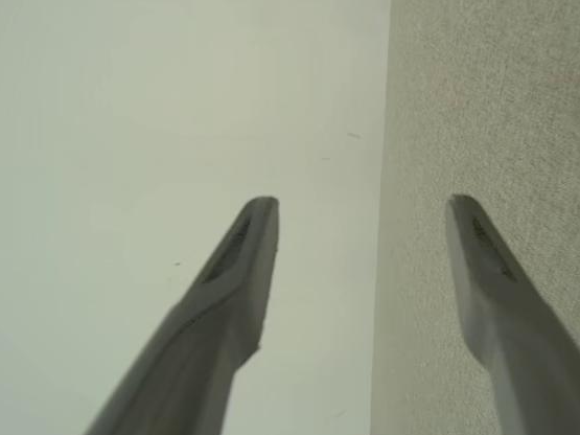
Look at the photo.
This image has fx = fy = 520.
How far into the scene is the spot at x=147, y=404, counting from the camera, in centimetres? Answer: about 7.2 cm
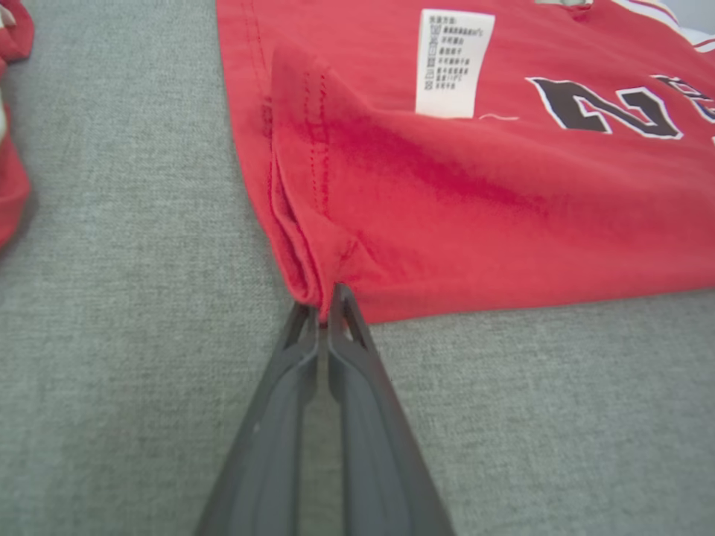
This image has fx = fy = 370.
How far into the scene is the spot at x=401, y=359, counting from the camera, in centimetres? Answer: about 10.0 cm
